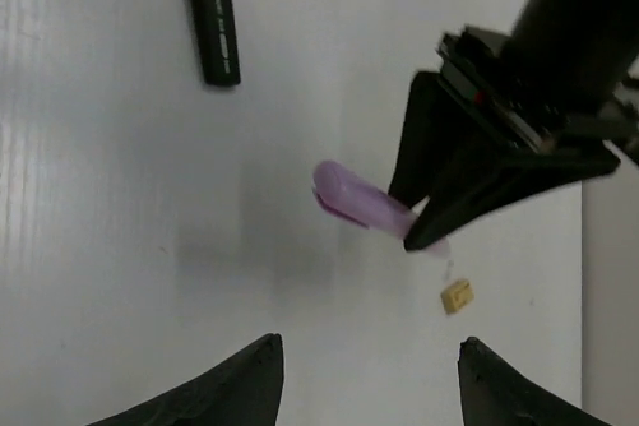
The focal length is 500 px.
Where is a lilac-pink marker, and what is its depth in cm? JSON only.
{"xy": [345, 195], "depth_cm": 22.2}
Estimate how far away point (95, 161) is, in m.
0.269
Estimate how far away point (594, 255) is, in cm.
70.8
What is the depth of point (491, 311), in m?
0.543
